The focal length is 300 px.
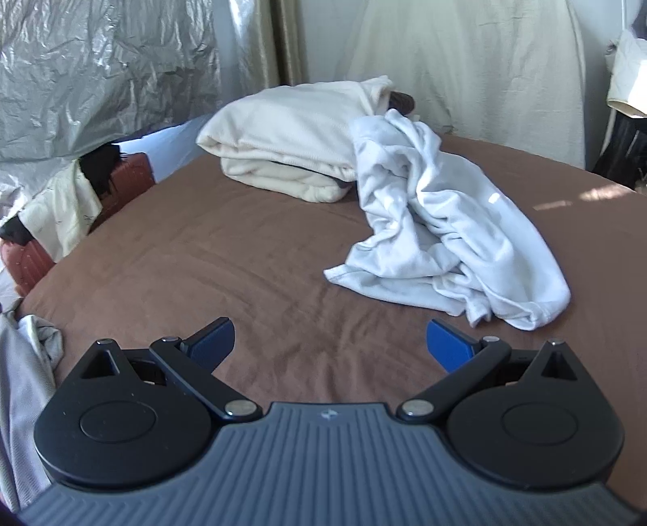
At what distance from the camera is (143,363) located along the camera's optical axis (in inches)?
3.17

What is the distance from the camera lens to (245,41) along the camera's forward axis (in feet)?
3.078

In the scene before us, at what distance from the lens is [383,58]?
802 mm

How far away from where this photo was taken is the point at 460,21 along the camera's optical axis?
0.596m

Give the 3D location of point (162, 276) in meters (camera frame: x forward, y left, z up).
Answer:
(0.350, 0.216, -0.030)

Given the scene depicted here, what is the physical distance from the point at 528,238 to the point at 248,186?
1.478ft

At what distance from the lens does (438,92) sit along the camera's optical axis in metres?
0.749

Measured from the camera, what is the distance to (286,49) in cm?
108.9

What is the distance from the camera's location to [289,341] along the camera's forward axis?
0.278 meters

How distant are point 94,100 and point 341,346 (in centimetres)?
83.6

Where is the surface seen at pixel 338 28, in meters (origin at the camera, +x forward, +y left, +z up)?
(1.067, -0.046, 1.002)

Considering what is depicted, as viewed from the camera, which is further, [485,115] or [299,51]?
[299,51]

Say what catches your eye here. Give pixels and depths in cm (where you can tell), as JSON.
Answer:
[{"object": "crinkly silver foil sheet", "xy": [81, 73]}, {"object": "crumpled white cotton garment", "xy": [445, 226], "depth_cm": 32.0}, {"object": "brown bedspread", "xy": [202, 263], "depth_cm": 36.6}, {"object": "folded cream fleece blanket", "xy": [283, 137], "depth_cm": 38.9}]

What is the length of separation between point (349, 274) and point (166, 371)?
255 millimetres

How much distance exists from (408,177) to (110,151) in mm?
647

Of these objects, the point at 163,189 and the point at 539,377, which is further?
the point at 163,189

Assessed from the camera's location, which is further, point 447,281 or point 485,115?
point 485,115

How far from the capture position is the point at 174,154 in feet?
3.091
